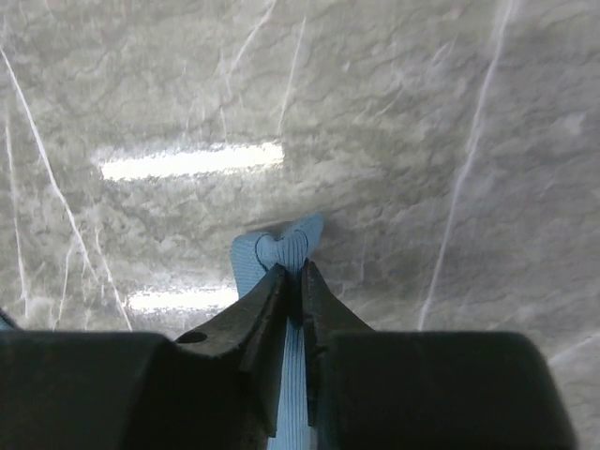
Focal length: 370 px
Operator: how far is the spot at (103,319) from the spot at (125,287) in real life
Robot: roughly 0.9 in
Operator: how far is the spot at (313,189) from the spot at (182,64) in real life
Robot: roughly 3.0 in
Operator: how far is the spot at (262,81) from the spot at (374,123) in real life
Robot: roughly 1.9 in
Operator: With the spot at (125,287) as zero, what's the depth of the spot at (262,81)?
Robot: roughly -1.1 in
